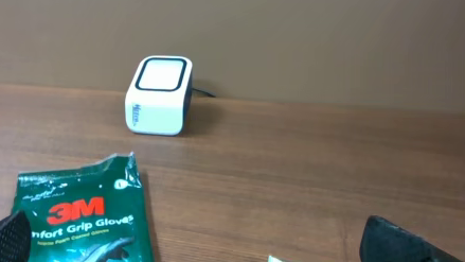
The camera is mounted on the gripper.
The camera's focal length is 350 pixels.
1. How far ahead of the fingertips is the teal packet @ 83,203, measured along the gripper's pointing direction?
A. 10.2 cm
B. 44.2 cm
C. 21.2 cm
C.
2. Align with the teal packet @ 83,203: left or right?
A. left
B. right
A.
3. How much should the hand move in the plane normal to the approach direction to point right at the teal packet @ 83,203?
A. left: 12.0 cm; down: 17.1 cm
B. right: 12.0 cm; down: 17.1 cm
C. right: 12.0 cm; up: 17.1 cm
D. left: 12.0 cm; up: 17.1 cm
A.
